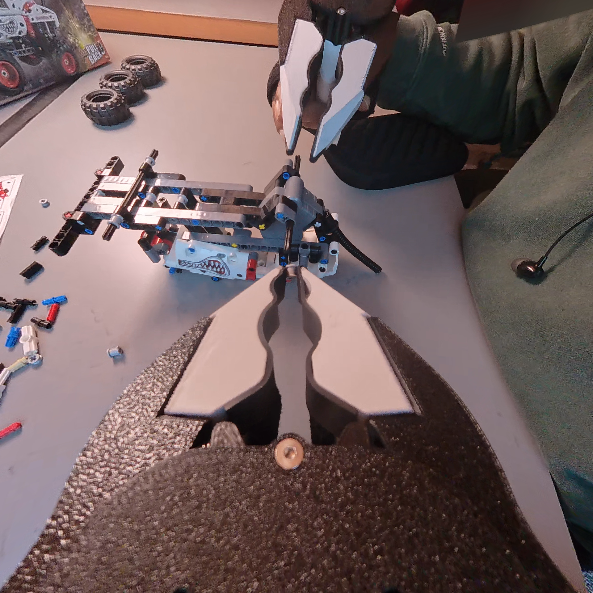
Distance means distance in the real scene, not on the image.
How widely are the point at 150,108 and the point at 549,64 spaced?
49.3 cm

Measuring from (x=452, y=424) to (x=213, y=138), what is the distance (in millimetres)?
405

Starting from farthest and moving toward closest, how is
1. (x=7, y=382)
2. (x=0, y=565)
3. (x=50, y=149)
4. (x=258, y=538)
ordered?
(x=50, y=149), (x=7, y=382), (x=0, y=565), (x=258, y=538)

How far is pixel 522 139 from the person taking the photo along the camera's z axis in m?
0.313

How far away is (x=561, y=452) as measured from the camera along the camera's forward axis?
15.8 centimetres

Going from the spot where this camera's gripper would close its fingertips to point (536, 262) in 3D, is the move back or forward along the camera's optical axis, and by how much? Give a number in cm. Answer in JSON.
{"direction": "forward", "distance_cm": 2.4}

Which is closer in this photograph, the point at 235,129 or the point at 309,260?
the point at 309,260

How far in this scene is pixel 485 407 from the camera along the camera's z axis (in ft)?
0.619

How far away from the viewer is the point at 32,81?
0.370 metres

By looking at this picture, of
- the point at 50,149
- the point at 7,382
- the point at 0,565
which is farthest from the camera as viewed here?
the point at 50,149

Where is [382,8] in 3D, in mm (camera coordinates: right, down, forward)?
(67, -224, 193)

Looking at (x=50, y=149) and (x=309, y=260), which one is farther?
(x=50, y=149)

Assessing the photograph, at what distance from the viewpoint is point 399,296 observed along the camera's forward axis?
234 mm

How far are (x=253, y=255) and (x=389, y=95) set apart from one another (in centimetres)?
28.1

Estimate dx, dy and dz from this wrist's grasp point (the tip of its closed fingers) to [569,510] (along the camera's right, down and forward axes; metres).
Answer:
(0.177, 0.153, 0.008)

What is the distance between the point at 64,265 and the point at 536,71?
0.524m

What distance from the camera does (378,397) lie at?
6.8cm

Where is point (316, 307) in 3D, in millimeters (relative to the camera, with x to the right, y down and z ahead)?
(8, 4, 102)

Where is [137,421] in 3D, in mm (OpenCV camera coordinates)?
(-39, 31, 62)

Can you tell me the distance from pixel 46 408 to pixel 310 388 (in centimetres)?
21.6

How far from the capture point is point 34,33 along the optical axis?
1.148ft

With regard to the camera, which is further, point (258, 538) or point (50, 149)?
point (50, 149)

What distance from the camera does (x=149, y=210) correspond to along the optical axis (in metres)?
0.178

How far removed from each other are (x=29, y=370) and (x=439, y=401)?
0.893 feet

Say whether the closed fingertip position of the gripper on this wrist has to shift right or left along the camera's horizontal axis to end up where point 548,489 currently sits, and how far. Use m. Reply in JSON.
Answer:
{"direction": "right", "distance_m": 0.166}

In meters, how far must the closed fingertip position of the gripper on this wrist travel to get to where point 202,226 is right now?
0.084

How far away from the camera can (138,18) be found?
0.479 meters
